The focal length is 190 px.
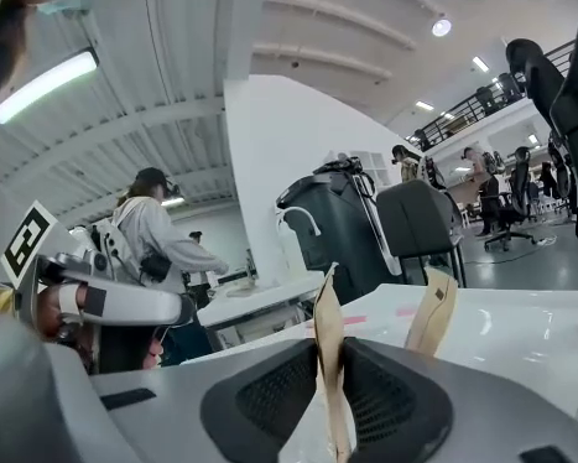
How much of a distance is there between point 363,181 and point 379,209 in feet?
0.975

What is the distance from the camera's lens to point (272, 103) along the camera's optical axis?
2.365 meters

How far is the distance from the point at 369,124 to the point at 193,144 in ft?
9.545

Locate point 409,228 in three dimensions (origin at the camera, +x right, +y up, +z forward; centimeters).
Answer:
(64.5, 2.6, 87.9)

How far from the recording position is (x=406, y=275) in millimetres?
1029

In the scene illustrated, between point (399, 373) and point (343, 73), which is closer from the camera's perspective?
point (399, 373)

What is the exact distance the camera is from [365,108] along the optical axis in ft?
17.735

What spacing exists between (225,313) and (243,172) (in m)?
1.158

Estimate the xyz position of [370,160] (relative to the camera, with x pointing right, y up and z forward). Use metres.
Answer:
(1.227, 1.138, 2.643)

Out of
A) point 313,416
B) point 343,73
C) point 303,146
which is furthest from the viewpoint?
point 343,73

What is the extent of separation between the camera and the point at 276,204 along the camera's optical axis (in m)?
1.389

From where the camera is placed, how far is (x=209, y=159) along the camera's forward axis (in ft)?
10.579

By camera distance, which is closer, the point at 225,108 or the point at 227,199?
the point at 225,108

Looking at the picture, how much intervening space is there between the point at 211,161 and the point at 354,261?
324.4cm

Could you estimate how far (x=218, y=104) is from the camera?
199.2cm

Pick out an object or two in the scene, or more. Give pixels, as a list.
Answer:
- thin tan kraft-paper packet (328,318)

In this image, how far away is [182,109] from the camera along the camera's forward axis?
6.241 ft

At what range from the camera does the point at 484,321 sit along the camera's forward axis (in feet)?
0.351
